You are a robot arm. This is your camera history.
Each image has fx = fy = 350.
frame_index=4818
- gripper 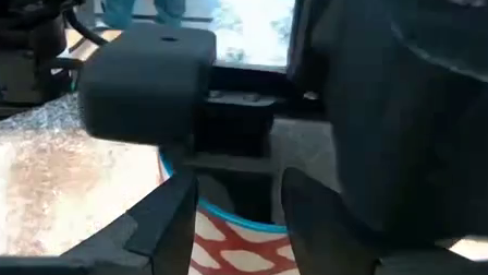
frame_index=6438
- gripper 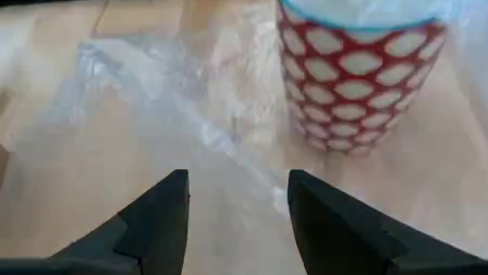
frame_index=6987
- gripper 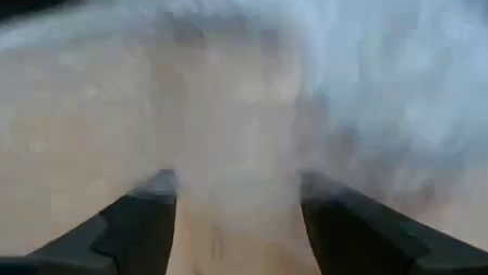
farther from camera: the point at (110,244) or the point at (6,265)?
the point at (110,244)
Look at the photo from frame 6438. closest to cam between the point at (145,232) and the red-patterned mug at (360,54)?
the point at (145,232)
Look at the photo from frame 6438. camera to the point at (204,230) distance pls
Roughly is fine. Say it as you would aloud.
twenty-one centimetres
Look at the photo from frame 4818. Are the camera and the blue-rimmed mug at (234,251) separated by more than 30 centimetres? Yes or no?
no
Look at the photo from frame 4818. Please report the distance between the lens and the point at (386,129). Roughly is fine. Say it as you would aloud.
seven centimetres
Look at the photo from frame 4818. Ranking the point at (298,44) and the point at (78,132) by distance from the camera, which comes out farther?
the point at (78,132)
